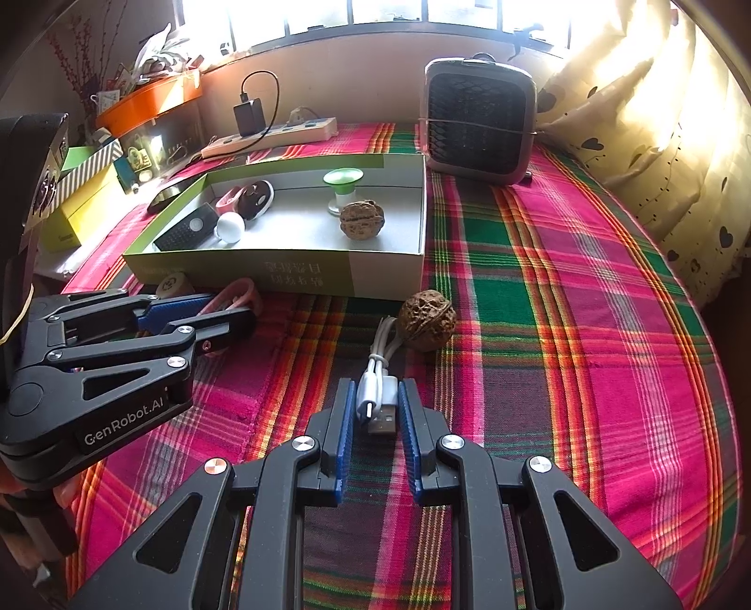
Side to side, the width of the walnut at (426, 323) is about 0.027 m.
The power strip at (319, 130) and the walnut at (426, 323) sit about 0.396 m from each other.
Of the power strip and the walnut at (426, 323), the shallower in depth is the walnut.
